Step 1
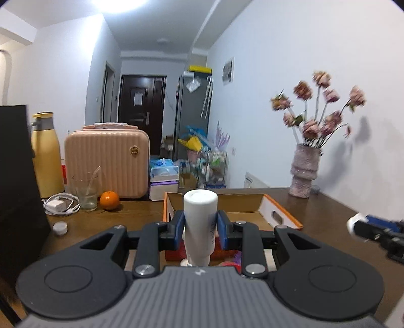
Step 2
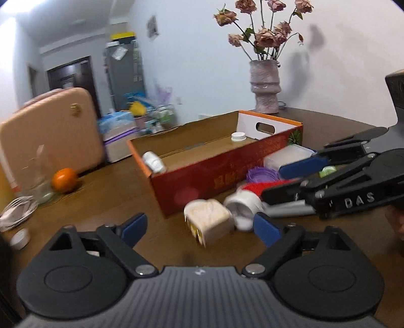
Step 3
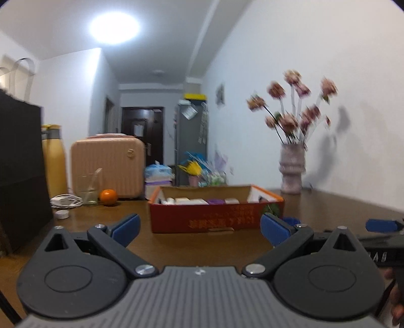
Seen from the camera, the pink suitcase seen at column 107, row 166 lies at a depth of 0.65 m.
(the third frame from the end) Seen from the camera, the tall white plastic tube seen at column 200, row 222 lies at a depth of 0.13 m.
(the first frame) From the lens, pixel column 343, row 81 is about 0.69 m away.
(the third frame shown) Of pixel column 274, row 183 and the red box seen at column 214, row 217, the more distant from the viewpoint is pixel column 274, row 183.
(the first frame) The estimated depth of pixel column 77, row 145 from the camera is 0.52 m.
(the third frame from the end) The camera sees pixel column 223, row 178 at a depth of 2.43 m.
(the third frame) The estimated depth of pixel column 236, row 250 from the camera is 0.34 m.
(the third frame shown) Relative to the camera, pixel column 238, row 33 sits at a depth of 1.81 m.
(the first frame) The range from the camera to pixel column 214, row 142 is 2.84 m.
